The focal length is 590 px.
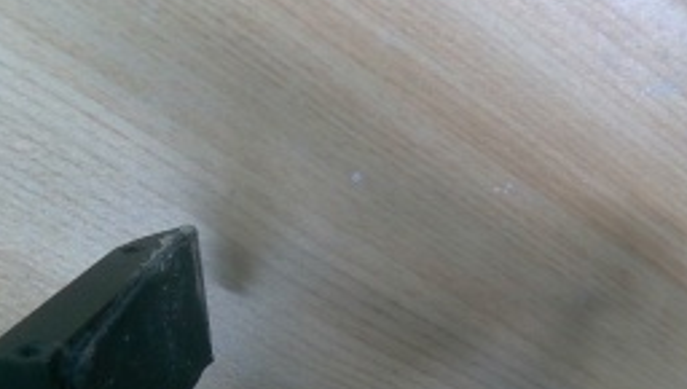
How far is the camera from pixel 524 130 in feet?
0.326

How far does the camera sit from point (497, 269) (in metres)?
0.105

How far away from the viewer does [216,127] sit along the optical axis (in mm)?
104

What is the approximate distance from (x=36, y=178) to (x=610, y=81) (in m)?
0.100

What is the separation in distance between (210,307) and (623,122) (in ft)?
0.270

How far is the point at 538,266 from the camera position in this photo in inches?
4.12

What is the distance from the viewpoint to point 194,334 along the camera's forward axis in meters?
0.090

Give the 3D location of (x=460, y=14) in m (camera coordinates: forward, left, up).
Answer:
(0.096, -0.019, 0.029)

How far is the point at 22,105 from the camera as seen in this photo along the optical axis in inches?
4.16

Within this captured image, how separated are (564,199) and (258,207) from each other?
0.055 m

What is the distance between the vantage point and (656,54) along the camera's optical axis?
95 millimetres

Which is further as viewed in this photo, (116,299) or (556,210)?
(556,210)

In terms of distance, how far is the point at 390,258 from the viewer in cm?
10.6

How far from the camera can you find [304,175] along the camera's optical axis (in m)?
0.104

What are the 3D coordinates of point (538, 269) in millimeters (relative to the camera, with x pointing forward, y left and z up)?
(105, -36, -14)

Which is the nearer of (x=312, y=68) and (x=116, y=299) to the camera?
(x=116, y=299)

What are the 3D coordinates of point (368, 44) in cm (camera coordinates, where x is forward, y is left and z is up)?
(9.8, -0.5, 2.5)

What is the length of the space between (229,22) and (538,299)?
73 mm

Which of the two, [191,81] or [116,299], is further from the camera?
[191,81]

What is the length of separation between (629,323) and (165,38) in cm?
9.8
